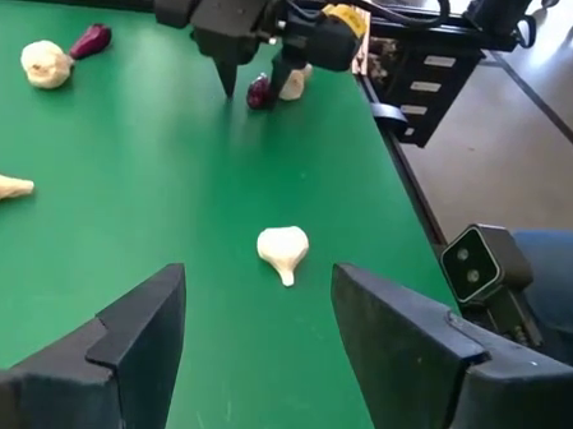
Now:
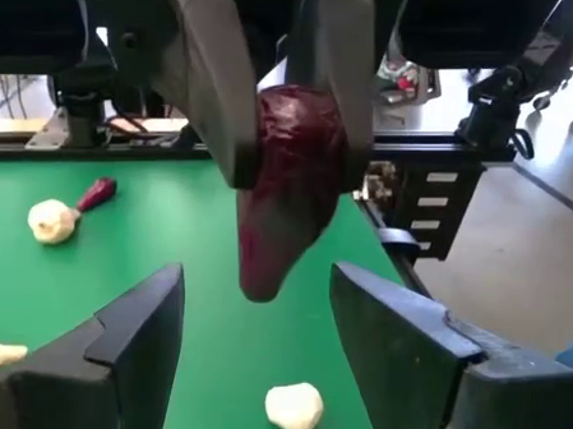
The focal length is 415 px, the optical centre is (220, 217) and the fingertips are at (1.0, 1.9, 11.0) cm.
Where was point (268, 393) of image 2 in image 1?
[261, 234]
